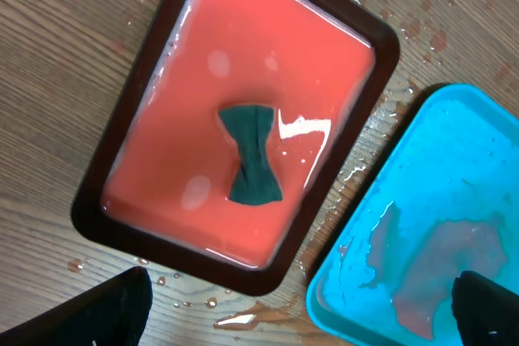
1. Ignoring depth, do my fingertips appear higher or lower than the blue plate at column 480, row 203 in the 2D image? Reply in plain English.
The fingertips are lower in the 2D image.
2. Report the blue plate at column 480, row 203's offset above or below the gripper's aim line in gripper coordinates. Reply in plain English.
You'd move 0.117 metres down.
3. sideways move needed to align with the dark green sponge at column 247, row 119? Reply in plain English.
That's 0.046 metres to the left.
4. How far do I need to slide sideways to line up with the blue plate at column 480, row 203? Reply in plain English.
0.205 metres to the right or so.
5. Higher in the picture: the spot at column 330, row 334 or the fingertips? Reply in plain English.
The fingertips are higher in the picture.
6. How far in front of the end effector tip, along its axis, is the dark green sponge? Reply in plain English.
I'd say 0.186 metres.
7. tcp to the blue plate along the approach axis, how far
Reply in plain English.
About 0.237 metres.
